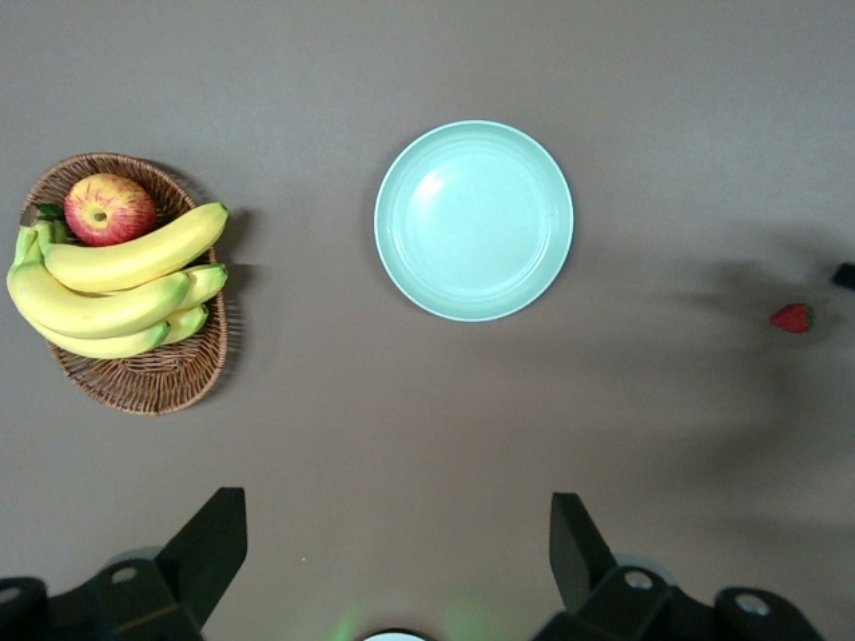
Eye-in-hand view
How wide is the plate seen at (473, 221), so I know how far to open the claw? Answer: 7.8 inches
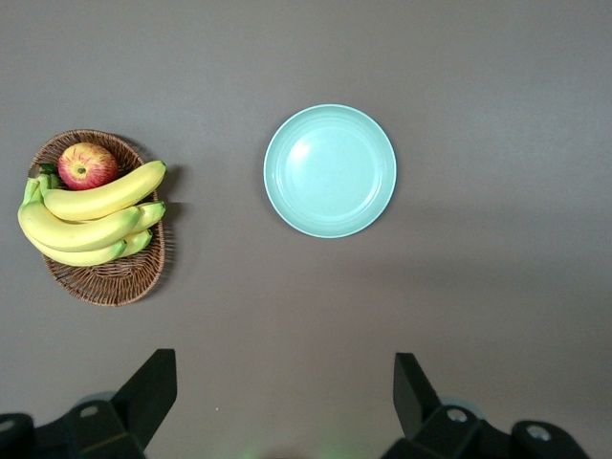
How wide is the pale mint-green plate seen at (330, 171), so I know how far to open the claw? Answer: 7.9 inches
